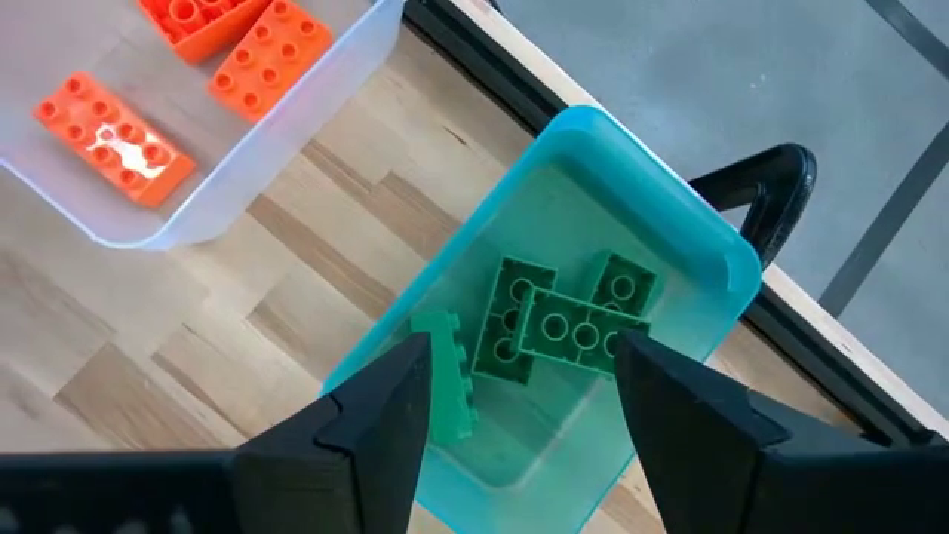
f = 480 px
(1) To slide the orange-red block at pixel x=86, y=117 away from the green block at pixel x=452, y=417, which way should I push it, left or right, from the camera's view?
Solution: left
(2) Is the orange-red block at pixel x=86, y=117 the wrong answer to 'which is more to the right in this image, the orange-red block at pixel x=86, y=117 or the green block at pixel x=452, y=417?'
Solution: yes
